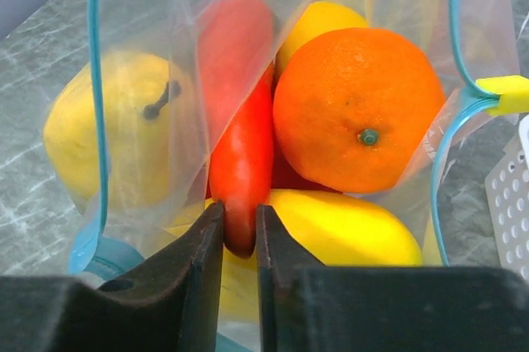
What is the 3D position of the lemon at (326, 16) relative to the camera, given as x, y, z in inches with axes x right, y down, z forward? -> (1.3, -2.8, 7.5)
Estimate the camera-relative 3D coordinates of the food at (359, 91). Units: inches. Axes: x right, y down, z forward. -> (1.5, -1.1, 5.8)
